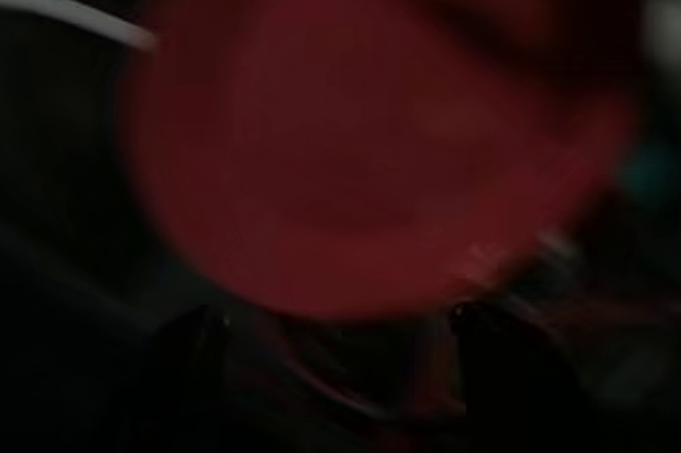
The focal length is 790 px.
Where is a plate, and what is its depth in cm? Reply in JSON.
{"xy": [377, 67], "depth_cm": 31.1}
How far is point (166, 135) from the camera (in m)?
0.293
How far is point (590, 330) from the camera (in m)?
0.342
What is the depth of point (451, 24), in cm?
30.6
